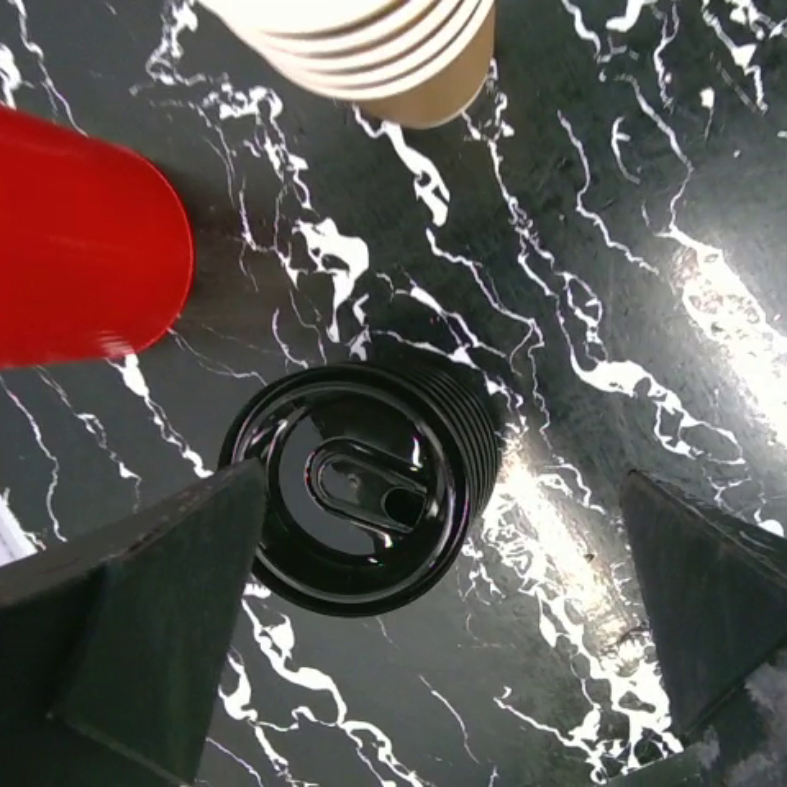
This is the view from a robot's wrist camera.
<question>How far apart sideways are the gripper tips and the lid @ column 368, row 474, and in what direction? Reply in plain English.</question>
<answer>0.03 m to the left.</answer>
<question>How far is it, along the gripper's heading, from the fingertips to the lid @ column 368, row 474? Reply in plain English.</question>
<answer>Still 0.05 m.</answer>
